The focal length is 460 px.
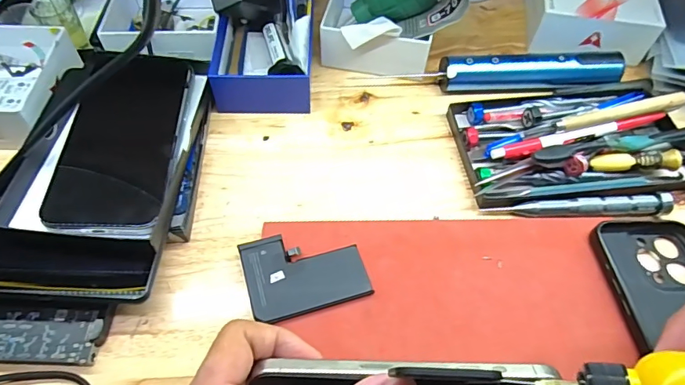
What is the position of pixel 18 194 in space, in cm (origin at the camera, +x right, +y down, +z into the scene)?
(-21.5, 0.2, 29.4)

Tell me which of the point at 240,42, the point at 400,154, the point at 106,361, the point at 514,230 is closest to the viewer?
the point at 106,361

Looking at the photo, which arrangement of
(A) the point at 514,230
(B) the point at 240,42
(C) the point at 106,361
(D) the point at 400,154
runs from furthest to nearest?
1. (B) the point at 240,42
2. (D) the point at 400,154
3. (A) the point at 514,230
4. (C) the point at 106,361

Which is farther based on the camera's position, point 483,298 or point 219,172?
point 219,172

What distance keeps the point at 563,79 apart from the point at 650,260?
0.166 m

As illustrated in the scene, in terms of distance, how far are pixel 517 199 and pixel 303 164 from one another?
0.164m

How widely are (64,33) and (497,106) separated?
37.4cm

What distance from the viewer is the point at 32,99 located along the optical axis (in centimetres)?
34.2

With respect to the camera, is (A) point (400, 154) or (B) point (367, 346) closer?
(B) point (367, 346)

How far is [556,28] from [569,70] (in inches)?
1.90

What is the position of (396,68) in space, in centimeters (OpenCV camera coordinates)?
(4.8, -11.1, 41.2)

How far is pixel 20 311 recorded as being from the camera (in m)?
0.281

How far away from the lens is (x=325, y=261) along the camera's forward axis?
0.306 meters

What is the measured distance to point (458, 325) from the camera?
288 millimetres

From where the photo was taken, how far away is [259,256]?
11.95 inches

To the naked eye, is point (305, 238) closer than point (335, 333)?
No

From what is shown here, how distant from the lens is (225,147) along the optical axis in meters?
0.373

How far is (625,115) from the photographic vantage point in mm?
356

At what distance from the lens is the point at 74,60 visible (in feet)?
1.295

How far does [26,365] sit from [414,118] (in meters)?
0.329

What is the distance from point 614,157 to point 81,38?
0.471 metres

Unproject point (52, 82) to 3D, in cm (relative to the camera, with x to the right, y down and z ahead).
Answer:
(-24.0, -9.1, 36.8)

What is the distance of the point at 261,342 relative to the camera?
20.9cm
